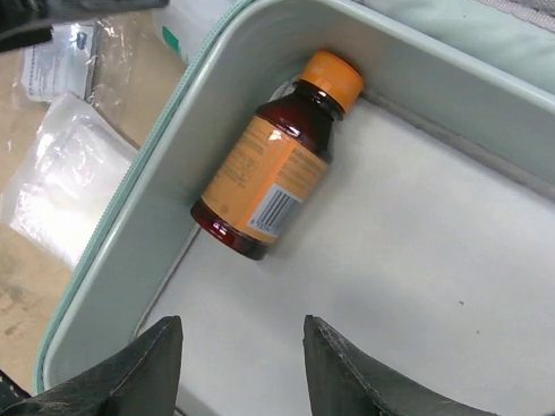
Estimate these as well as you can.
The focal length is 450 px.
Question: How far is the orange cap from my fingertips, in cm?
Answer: 12.5 cm

